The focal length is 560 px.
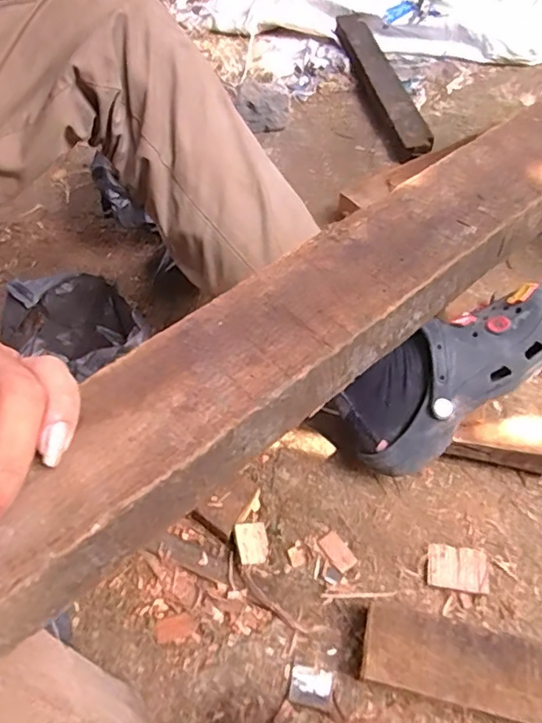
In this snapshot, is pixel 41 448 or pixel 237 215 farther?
pixel 237 215

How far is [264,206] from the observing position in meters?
0.498

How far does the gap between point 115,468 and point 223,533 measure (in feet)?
1.440

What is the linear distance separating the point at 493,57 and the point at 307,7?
430 mm

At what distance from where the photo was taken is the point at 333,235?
283 millimetres

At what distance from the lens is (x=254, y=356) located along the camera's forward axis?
23.9 cm

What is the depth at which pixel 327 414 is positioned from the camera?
0.690 m

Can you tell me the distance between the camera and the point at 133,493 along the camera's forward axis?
20.5cm

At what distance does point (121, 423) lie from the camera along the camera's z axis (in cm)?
22.3

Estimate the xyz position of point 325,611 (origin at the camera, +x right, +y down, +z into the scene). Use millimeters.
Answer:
(50, 227, 573)

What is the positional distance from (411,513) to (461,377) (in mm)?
158

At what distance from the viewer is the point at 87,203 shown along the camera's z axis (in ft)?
3.050

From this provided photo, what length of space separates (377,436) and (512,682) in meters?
0.216

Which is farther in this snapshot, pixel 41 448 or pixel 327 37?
pixel 327 37

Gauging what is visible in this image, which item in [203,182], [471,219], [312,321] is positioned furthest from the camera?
[203,182]

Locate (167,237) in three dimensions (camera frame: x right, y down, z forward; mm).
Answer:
(-98, -118, 515)

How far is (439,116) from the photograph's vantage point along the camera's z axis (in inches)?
38.46

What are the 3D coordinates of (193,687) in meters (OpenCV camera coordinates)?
(-0.069, 0.279, 0.549)

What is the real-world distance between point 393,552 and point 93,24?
55.4cm

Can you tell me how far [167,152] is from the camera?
465mm

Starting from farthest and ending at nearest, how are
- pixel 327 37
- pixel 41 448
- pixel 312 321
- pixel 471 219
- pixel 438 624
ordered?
pixel 327 37, pixel 438 624, pixel 471 219, pixel 312 321, pixel 41 448

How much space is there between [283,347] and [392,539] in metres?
0.423

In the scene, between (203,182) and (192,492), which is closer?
(192,492)
